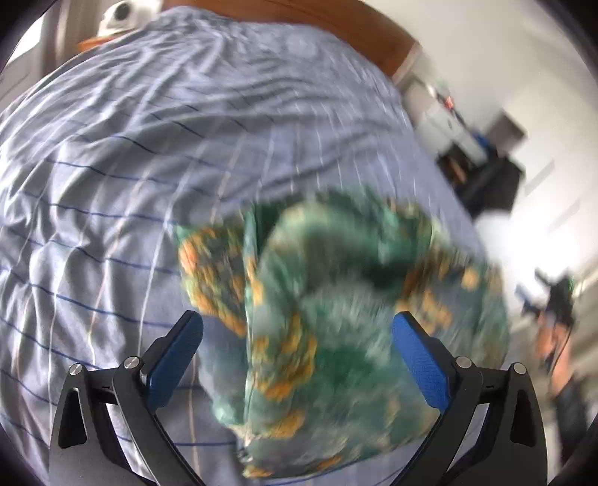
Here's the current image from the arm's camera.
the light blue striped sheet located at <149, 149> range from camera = 22 centimetres
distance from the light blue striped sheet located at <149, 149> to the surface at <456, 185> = 221 centimetres
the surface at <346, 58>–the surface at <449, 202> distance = 103 centimetres
